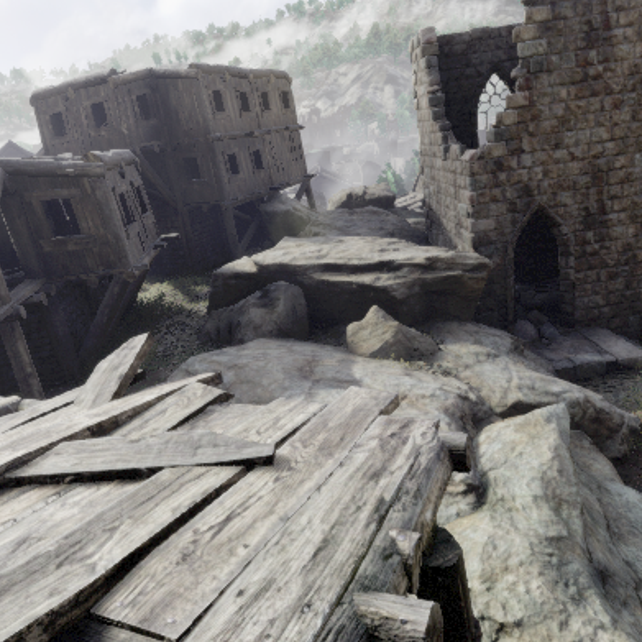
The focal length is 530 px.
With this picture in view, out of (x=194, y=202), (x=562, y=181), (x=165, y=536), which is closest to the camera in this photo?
(x=165, y=536)

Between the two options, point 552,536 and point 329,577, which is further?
point 552,536

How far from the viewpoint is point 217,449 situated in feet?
12.0

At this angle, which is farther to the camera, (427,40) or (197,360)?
(427,40)

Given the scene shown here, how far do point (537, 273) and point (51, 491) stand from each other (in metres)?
21.6

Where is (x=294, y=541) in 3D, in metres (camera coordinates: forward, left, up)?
(2.71, 0.13, -1.11)

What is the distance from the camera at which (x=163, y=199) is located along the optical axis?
23.3 meters

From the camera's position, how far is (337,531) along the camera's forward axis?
2.77 m

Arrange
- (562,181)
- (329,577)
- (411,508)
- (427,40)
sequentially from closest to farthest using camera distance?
1. (329,577)
2. (411,508)
3. (562,181)
4. (427,40)

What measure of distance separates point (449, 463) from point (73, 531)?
2456mm

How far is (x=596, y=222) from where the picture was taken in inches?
615

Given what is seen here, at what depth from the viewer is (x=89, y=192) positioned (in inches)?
512

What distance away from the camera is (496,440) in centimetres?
848

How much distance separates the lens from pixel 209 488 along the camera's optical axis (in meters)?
3.18

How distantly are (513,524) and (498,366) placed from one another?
5.65 m

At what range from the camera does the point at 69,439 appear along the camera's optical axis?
4021 millimetres

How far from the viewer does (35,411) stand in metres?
5.09

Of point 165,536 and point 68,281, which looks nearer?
point 165,536

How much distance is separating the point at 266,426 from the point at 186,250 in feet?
69.2

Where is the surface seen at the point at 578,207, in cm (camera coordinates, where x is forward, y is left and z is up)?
(1545, -759, 336)

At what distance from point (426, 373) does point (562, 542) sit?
17.0ft

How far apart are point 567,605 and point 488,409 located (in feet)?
15.2

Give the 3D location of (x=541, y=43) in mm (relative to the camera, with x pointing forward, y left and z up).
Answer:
(13851, -5896, 7458)
